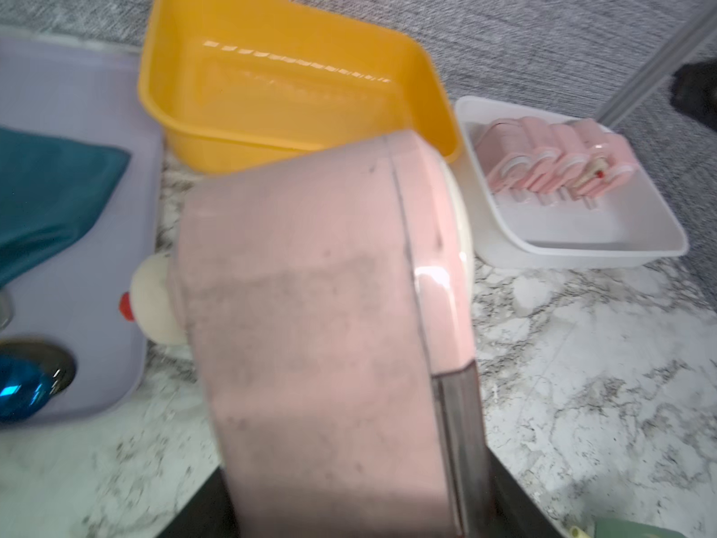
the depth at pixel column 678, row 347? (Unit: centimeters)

44.1 cm

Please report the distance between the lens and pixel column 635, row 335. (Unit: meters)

0.423 m

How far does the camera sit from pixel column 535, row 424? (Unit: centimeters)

31.8 cm

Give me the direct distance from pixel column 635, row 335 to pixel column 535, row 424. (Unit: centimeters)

23.7 cm

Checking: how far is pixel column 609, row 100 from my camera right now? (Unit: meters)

0.698 m

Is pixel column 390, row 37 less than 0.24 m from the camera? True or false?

false

